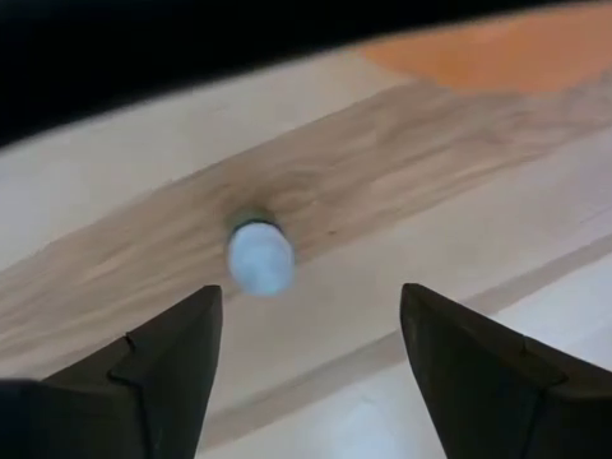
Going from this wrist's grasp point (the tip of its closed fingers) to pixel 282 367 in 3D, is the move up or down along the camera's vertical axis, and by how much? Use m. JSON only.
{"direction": "down", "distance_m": 0.037}

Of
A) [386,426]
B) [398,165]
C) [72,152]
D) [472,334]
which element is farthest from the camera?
[386,426]

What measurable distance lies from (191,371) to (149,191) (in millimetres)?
81

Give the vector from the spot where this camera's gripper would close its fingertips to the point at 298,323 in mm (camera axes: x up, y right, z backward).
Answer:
(-17, -5, -56)

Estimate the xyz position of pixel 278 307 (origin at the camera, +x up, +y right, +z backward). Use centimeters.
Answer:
(-3.1, -1.1, -16.2)

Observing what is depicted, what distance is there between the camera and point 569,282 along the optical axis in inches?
7.28

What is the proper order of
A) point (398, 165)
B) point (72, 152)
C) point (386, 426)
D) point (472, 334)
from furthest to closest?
point (386, 426)
point (398, 165)
point (72, 152)
point (472, 334)

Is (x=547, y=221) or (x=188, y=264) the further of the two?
(x=547, y=221)

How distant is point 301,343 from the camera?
169 mm

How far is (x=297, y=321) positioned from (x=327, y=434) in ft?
0.193

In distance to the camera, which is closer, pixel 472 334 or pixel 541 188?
pixel 472 334

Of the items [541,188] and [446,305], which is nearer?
[446,305]

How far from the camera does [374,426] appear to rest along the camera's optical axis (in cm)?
18.7

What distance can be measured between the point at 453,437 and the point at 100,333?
12.7 cm

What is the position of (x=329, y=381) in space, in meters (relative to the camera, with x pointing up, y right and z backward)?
(-0.065, 0.010, -0.176)

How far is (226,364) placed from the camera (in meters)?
0.165

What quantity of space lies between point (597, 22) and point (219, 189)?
0.147 m

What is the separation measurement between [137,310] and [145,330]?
84mm

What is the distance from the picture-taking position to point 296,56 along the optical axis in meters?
0.138

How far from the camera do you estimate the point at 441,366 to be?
8.6 cm

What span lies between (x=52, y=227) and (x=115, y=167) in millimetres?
31

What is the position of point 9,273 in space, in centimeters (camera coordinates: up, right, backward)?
(-1.6, -10.6, -13.9)

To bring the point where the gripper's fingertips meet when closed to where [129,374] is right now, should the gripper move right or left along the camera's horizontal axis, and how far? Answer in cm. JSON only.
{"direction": "left", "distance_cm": 2.9}

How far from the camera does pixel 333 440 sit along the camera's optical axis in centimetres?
18.5

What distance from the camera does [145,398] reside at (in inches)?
2.31

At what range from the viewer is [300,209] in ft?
0.502

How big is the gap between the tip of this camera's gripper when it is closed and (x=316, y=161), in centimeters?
6.0
